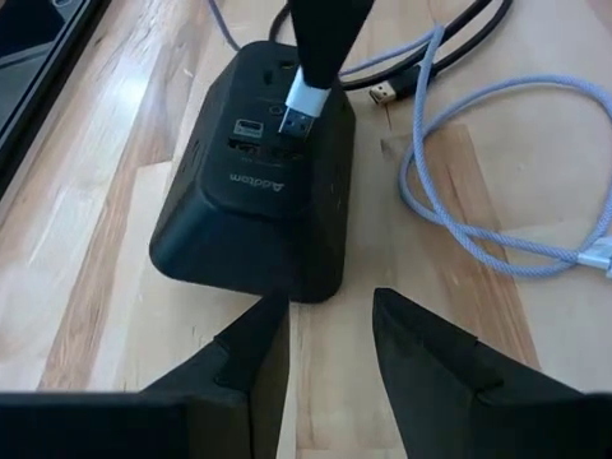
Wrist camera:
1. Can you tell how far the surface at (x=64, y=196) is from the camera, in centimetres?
28.8cm
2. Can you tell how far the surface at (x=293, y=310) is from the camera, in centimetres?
19.2cm
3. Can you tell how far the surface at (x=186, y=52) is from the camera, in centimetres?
36.0cm
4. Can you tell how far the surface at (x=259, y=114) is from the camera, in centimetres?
17.9cm
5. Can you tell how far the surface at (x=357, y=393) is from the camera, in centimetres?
16.3cm
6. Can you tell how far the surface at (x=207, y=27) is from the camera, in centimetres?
37.7cm
